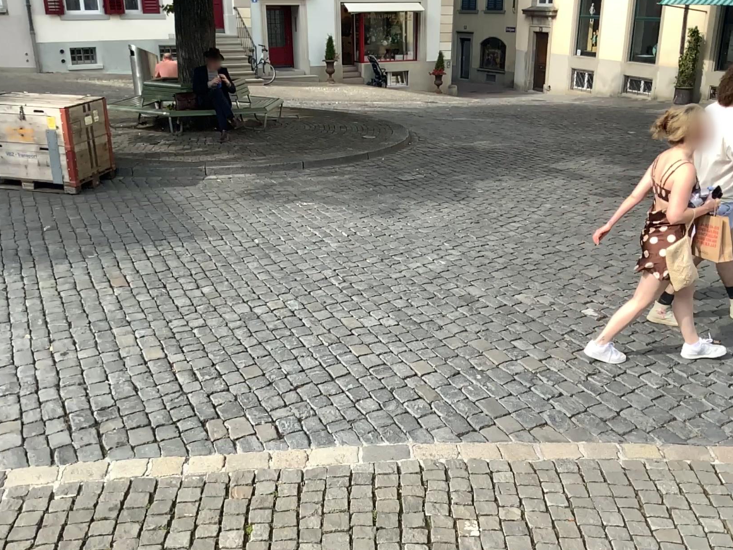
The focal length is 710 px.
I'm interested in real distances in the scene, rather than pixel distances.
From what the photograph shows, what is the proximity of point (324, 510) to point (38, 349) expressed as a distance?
8.05 ft

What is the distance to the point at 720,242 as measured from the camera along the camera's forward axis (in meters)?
4.22

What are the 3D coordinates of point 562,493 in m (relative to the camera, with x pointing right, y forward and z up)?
(0.93, 3.36, -1.03)

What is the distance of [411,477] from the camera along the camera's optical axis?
3.49 meters

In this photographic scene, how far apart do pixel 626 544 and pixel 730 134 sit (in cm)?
283

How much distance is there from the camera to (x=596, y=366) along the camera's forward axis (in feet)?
14.8

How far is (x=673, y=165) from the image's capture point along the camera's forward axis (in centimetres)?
412

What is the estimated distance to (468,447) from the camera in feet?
12.3

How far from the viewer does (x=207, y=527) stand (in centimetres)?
313

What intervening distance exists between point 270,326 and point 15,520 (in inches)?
83.9

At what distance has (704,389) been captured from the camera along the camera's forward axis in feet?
13.9

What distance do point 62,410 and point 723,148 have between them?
4.32 metres

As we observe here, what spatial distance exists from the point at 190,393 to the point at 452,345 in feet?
5.62

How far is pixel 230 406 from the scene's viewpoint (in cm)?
407

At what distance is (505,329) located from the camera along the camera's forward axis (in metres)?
4.98

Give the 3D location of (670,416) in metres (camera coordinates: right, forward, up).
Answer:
(1.72, 4.02, -0.81)

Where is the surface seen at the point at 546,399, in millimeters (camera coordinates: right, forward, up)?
(1053, 4165, -733)

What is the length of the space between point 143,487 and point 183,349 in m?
1.36
